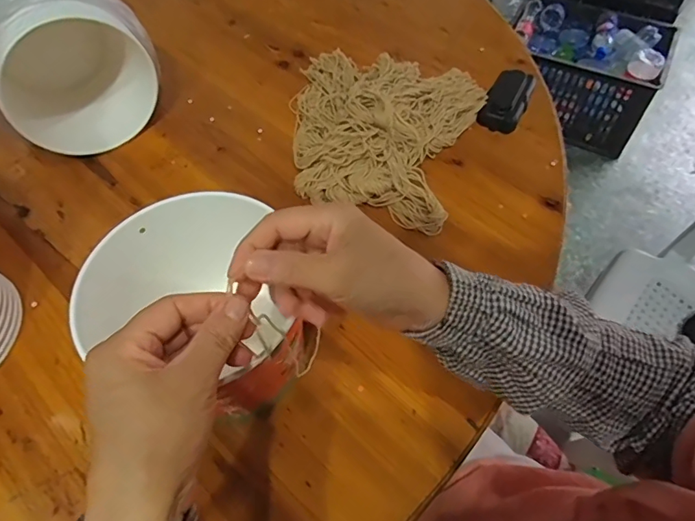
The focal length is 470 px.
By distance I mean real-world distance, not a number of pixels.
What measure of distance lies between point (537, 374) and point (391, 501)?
0.548 feet

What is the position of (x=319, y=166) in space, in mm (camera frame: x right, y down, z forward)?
(-30, -104, 527)

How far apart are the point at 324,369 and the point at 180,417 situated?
23.0 cm

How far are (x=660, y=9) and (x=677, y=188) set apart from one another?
0.592 m

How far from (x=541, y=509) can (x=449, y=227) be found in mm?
284

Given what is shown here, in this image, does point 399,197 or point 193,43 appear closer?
point 399,197

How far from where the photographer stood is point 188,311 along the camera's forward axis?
0.256 meters

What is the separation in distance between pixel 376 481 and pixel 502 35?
65.1 centimetres

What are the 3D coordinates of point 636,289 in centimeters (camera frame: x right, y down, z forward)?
(53.6, 5.3, 86.4)

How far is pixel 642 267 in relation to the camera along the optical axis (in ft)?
2.830

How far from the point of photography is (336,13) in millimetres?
750

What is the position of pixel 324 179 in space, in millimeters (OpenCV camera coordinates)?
(-25, -90, 528)

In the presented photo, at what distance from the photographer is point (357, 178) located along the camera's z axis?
52.8 cm

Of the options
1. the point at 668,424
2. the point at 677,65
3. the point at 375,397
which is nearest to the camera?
the point at 668,424

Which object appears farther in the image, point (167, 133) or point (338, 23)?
point (338, 23)

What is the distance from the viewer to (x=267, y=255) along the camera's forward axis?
0.887ft

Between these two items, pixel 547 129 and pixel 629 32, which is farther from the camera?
pixel 629 32

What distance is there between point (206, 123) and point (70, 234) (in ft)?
0.707

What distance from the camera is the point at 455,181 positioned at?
558 millimetres

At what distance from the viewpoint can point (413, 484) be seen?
1.258 ft

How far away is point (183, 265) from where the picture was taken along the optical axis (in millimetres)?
401

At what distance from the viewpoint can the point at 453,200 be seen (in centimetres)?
54.0

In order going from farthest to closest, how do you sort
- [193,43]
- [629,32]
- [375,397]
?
1. [629,32]
2. [193,43]
3. [375,397]
